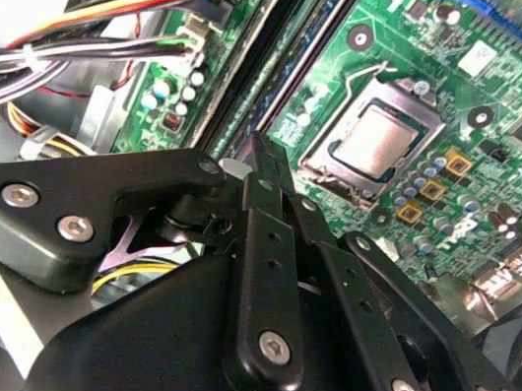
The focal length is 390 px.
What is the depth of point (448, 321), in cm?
10.2
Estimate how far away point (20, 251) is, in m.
0.07
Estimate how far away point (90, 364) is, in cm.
5.6
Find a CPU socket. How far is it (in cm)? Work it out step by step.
Pixel: (364, 150)
Opposite edges: (327, 188), (415, 94)
Apparent size = √((415 - 327)² + (188 - 94)²) = 129 px
Real size ≈ 6.6 cm
Depth = focal length · real size / apparent size = 390 · 6.6 / 129 = 20.0 cm
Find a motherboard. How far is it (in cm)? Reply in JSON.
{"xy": [399, 87], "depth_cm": 18.5}
